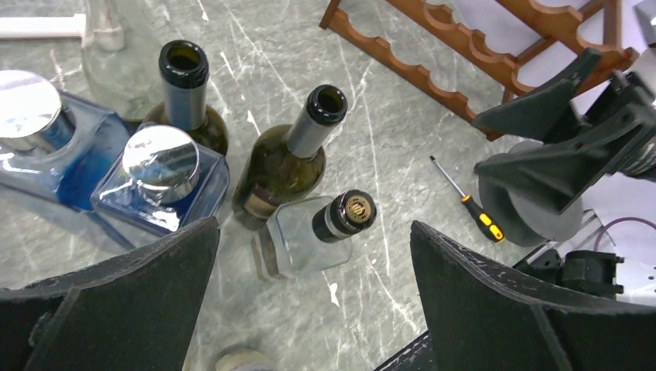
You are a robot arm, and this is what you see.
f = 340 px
Question: What is the Euclidean distance from the gripper fingertips to the dark bottle @ 285,164?
A: 61.6cm B: 15.7cm C: 7.9cm D: 31.1cm
Answer: B

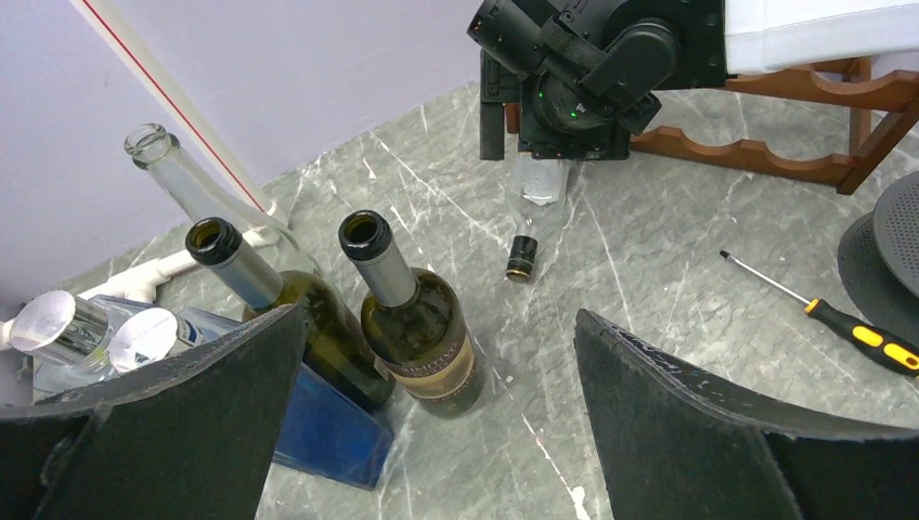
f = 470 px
Question: What is the Euclidean distance from the gripper fingertips to the wine bottle @ 413,324?
A: 8.9cm B: 36.6cm C: 18.0cm
Answer: C

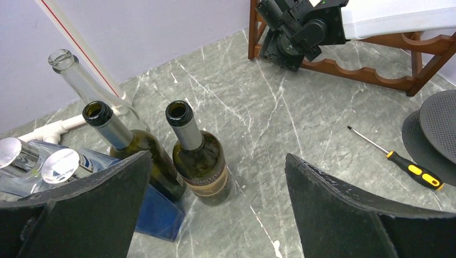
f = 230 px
Question: What is the Euclidean distance from the gripper fingertips to the dark bottle @ 198,158?
A: 26.8cm B: 7.0cm C: 10.9cm D: 17.1cm
Answer: D

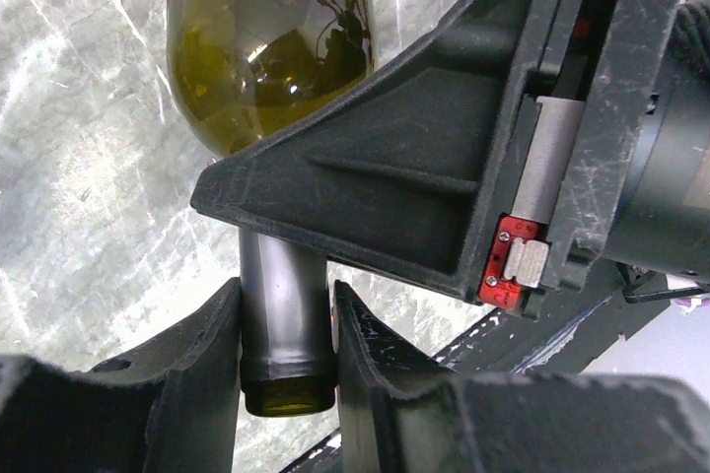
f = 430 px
Question: What is the Euclidean distance from the gripper fingertips to the bottle @ 267,56?
A: 12.8cm B: 36.1cm C: 21.5cm D: 7.6cm
Answer: D

